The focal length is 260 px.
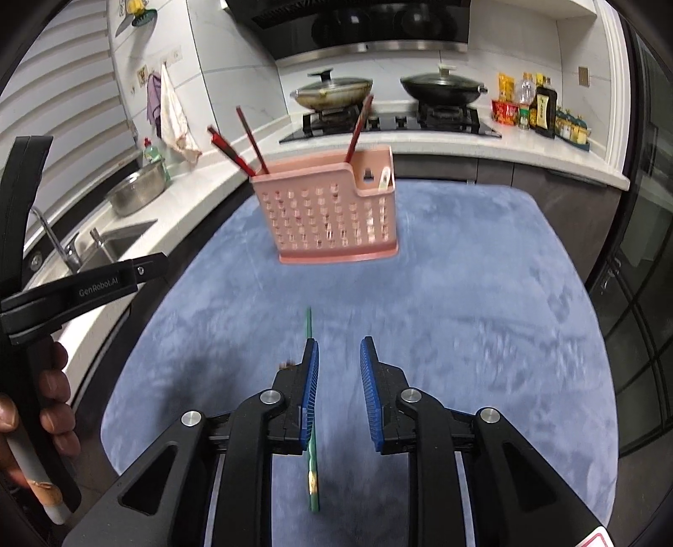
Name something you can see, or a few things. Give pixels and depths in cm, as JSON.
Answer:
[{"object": "green chopstick", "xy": [311, 459], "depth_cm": 19.9}]

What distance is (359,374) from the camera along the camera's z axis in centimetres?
25.8

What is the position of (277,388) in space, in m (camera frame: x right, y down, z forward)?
(-0.021, 0.037, 0.085)

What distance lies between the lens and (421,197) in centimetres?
48.3

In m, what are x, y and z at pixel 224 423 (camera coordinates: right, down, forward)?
(-0.036, 0.045, 0.068)

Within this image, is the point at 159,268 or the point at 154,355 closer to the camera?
the point at 159,268

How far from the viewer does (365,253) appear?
0.377 metres

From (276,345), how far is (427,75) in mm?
1016

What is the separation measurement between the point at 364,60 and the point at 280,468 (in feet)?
4.571

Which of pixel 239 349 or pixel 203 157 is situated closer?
pixel 239 349

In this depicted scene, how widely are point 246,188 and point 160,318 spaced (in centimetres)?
49.2

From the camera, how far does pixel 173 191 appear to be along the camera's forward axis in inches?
27.30

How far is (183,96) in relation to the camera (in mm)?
618

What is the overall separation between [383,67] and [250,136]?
1022 mm

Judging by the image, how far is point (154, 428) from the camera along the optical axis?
23.2 cm

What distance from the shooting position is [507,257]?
0.332 metres

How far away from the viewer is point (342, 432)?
0.218 meters

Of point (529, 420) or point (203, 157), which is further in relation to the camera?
point (203, 157)
